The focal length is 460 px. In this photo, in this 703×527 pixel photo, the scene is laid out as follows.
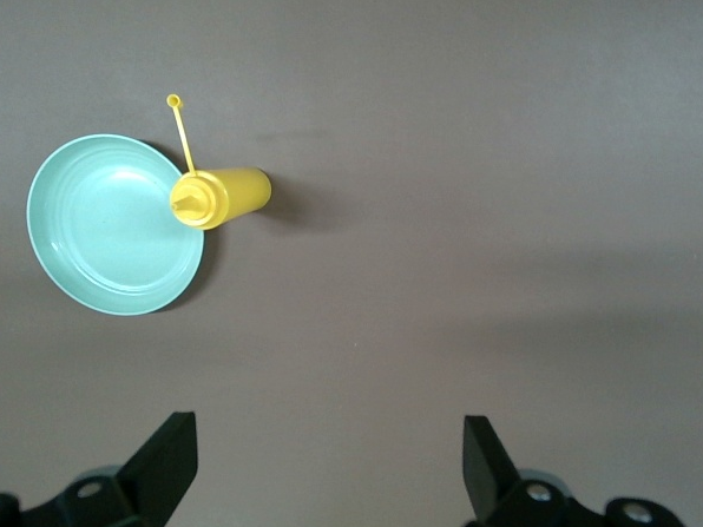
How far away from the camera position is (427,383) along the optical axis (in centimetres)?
53.1

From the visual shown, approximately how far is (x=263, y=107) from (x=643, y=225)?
42.0 cm

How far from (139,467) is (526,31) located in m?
0.486

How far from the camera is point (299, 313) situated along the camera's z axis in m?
0.527

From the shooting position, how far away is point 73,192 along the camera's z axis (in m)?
0.513

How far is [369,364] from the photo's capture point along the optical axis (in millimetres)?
533

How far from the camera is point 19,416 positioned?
0.593 meters

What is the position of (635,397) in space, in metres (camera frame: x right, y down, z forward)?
(0.325, 0.154, 0.511)

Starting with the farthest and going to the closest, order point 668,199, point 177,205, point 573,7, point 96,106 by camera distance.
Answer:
point 96,106 > point 668,199 > point 573,7 > point 177,205

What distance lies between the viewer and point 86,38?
483 millimetres

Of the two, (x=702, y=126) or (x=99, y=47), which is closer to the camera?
(x=702, y=126)

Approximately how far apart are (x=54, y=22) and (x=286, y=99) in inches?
10.14

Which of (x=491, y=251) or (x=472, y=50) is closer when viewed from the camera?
(x=472, y=50)

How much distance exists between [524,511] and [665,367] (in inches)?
20.31

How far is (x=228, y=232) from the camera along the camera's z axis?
0.514 metres

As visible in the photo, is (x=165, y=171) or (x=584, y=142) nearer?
(x=584, y=142)

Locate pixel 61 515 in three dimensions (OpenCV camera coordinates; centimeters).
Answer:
(-6.3, 5.5, 10.0)

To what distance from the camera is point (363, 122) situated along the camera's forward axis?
0.474 m

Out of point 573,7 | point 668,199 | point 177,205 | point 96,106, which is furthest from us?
point 96,106

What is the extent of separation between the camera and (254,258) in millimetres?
518

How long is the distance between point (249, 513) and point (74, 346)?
30.5 centimetres

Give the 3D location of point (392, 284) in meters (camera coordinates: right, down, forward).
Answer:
(0.046, 0.024, 0.509)

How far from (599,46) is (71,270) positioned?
2.011 feet
